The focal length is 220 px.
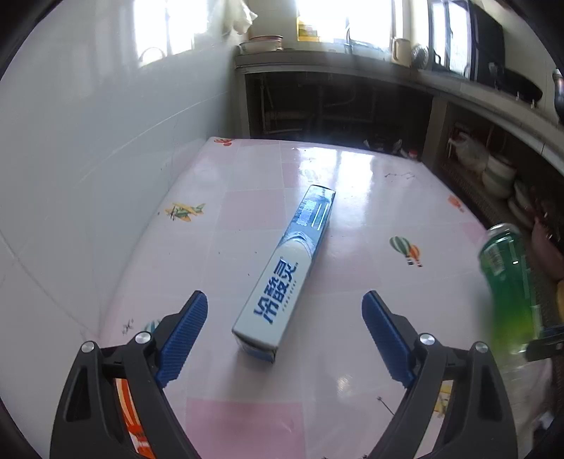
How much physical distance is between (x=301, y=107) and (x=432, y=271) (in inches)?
56.68

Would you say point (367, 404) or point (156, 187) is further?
point (156, 187)

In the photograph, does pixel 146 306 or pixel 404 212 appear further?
pixel 404 212

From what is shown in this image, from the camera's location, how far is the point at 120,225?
268mm

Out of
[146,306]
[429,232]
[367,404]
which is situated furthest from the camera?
[429,232]

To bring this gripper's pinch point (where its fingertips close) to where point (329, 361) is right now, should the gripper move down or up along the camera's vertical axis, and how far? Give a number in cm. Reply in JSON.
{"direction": "down", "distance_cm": 7.3}

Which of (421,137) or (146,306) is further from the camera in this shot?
(421,137)

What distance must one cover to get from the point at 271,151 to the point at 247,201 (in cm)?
21.2

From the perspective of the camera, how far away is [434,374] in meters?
0.05

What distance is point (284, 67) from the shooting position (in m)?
0.82

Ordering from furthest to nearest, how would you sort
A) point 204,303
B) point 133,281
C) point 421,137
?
point 421,137 → point 133,281 → point 204,303

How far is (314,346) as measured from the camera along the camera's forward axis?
0.576 ft

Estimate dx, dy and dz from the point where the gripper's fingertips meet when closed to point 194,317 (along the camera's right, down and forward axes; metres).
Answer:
(-0.041, 0.003, -0.038)

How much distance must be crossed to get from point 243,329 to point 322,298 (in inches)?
3.83

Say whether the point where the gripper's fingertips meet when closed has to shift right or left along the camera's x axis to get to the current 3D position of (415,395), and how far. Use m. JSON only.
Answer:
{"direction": "right", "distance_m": 0.039}

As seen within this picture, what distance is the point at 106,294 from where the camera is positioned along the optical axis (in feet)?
0.74

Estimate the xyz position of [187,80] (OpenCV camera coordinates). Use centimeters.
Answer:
(-24.7, -41.1, 41.9)

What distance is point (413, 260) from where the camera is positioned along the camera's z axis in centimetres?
24.2

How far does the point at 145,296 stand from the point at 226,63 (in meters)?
0.93

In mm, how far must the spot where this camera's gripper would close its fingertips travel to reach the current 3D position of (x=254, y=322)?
37

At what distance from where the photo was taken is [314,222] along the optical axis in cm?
22.7

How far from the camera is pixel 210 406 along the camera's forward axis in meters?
0.13

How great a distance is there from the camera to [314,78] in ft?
3.03

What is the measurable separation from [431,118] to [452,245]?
0.96m

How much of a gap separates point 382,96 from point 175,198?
4.579 ft

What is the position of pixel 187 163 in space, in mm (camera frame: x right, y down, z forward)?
(-239, -187, 486)

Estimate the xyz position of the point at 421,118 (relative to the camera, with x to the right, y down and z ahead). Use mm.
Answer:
(954, -813, 1088)
